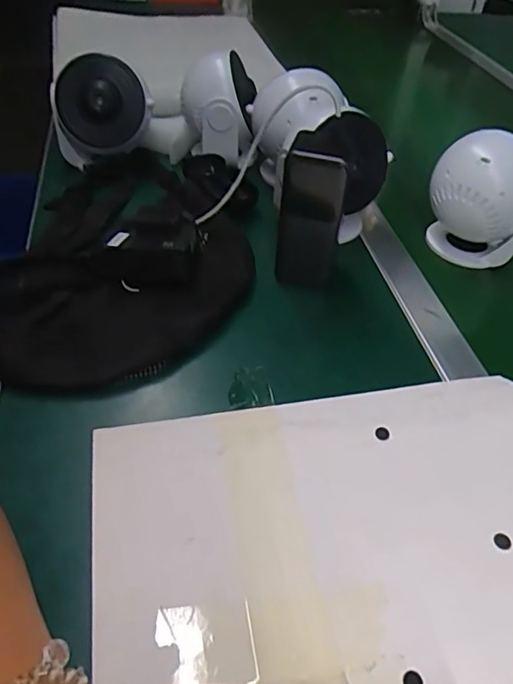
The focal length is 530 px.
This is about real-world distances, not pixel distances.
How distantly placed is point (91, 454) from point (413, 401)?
24.4 centimetres

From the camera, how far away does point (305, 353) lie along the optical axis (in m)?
0.476

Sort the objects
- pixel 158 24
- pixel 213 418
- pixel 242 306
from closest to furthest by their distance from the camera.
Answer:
1. pixel 213 418
2. pixel 242 306
3. pixel 158 24

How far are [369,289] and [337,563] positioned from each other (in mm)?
329

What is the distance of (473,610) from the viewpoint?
31.1 cm

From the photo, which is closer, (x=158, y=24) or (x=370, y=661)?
(x=370, y=661)

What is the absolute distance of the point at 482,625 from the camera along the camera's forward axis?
30.4cm

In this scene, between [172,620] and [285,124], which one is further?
[285,124]

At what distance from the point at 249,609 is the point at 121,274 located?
307mm

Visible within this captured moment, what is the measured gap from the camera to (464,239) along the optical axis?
0.571 m

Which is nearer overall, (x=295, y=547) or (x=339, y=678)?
(x=339, y=678)

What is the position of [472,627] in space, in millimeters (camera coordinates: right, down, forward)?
(123, 162, 303)

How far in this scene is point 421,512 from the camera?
0.357 m

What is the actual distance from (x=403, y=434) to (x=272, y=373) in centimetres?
11.6

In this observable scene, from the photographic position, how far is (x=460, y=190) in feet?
1.682

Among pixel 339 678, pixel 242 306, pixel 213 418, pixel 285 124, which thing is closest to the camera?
pixel 339 678

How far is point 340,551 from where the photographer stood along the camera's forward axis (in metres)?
0.334

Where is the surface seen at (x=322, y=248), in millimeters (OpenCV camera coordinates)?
(62, -88, 504)

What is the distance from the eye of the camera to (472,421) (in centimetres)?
40.6

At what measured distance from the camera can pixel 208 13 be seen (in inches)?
49.53

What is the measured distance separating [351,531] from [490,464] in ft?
0.384

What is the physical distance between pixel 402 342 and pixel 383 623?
0.371m

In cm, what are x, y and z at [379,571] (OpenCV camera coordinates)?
(7.5, 14.1, 32.7)
